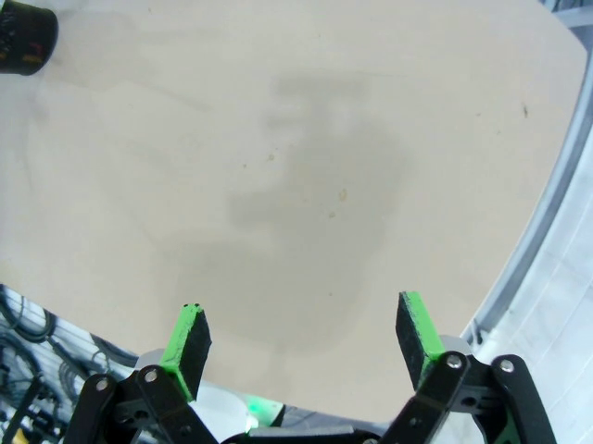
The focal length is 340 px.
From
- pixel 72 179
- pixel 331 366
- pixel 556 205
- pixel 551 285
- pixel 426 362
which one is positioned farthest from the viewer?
pixel 556 205

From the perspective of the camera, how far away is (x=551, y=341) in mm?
960

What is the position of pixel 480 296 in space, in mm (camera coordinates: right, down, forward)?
(230, 83, 375)

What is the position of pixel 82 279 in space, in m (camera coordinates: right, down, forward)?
(-0.261, 0.059, 0.344)

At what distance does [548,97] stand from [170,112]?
413 millimetres

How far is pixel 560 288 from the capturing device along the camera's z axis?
40.10 inches

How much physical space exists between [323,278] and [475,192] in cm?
19.1

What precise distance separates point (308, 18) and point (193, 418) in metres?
0.310

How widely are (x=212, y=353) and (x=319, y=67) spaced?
0.343 metres

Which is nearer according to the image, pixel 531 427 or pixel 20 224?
pixel 531 427

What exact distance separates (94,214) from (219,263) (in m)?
0.150

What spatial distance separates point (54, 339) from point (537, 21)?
3.111 ft

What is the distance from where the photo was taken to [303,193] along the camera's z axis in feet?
1.054

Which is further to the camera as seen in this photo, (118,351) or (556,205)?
(556,205)

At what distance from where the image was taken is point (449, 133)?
1.000 ft

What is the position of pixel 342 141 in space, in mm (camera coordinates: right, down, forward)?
(41, -84, 305)

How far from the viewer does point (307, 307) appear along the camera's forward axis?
367mm

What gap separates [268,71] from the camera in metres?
0.280

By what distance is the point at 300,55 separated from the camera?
276 mm

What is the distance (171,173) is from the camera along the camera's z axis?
30.9 centimetres

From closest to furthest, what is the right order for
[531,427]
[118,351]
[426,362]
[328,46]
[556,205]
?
[531,427] < [426,362] < [328,46] < [118,351] < [556,205]

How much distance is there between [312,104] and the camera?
0.293 m

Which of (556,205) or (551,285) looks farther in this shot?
(556,205)
